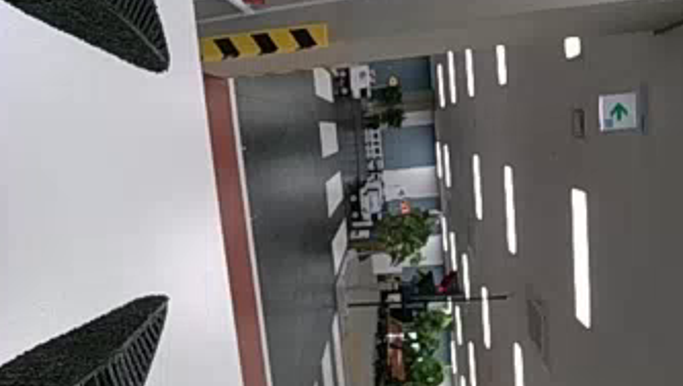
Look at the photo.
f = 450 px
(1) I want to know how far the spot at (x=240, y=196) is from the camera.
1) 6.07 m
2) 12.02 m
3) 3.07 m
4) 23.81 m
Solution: 3) 3.07 m
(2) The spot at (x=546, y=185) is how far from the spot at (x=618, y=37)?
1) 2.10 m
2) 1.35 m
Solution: 1) 2.10 m
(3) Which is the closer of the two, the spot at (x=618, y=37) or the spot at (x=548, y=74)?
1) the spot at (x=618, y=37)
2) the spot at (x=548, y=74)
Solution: 1) the spot at (x=618, y=37)
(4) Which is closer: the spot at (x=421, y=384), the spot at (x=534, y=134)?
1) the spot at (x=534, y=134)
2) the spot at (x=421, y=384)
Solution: 1) the spot at (x=534, y=134)
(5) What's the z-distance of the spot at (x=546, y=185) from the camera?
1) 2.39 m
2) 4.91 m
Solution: 2) 4.91 m
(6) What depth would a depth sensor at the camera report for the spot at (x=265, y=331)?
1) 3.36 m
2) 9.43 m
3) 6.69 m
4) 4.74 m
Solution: 1) 3.36 m
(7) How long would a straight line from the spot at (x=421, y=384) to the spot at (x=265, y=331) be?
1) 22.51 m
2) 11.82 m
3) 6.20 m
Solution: 3) 6.20 m
